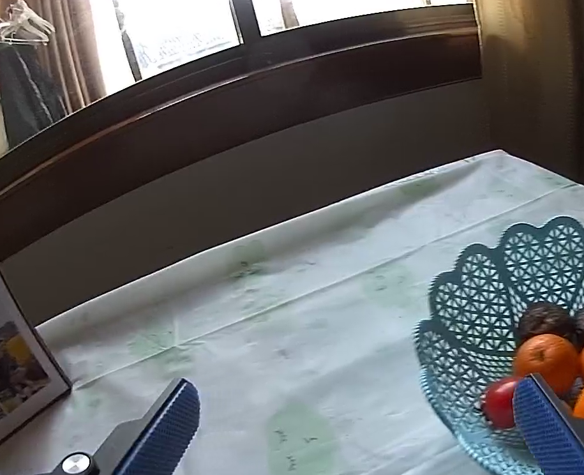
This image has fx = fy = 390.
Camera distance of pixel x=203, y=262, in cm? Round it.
about 40 centimeters
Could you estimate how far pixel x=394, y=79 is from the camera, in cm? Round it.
about 65 centimeters
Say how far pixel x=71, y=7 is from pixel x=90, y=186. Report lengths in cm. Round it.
about 43 centimeters
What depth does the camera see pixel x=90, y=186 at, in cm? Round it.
about 63 centimeters
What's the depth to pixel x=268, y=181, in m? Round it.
about 0.68 meters
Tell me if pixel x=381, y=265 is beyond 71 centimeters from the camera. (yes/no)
no
